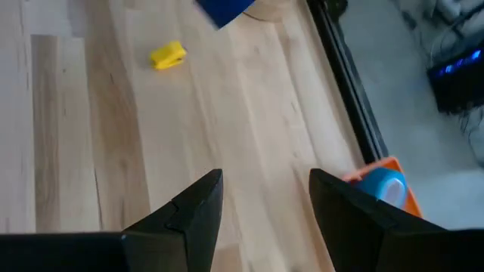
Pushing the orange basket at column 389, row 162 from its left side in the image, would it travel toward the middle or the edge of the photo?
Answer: The edge
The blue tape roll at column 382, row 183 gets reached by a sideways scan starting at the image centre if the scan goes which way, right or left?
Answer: Right
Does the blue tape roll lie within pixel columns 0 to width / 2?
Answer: No
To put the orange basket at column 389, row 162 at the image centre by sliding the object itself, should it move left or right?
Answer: Left
